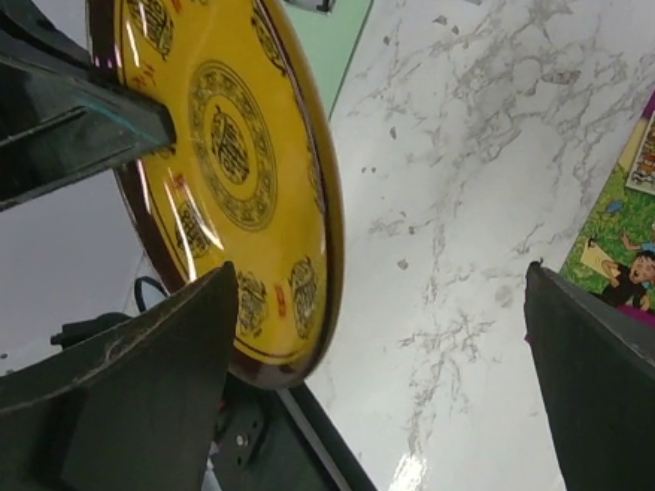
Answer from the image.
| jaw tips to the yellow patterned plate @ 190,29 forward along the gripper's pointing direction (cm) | 7.7 |
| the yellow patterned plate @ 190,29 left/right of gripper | left |
